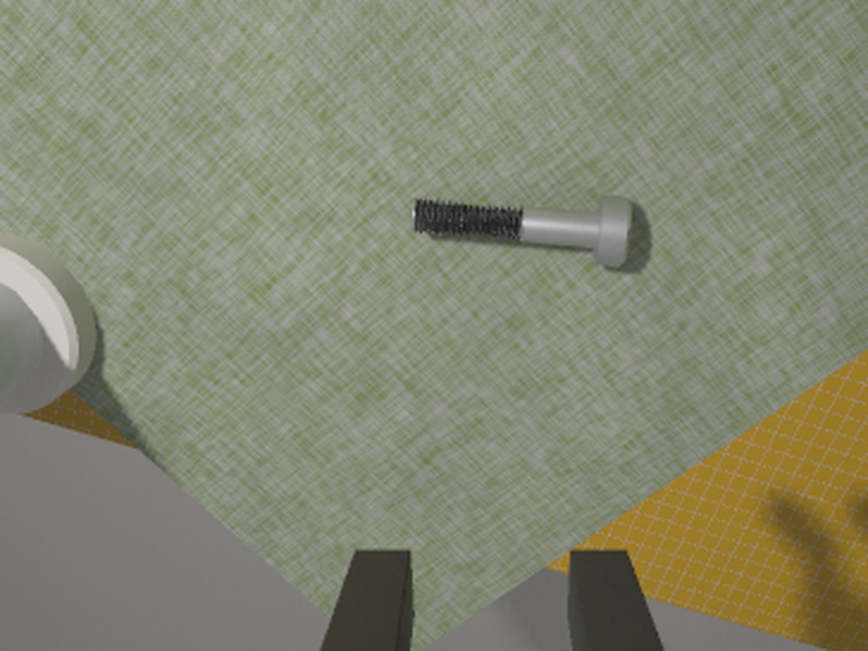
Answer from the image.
Query: Gripper aimed at the bolt, within 1 cm? Reply YES or NO.
Result: NO
Query: What's the distance to the bolt from the camera position? Tell me briefly.
Result: Approximately 33 cm.
Query: Quick one: depth of the surface at (15, 263)? Tell me briefly.
Result: 36 cm, roughly.
Query: Lateral offset direction of the surface at (15, 263) relative to the TCP: left or right? Tell me briefly.
Result: Looks like left.
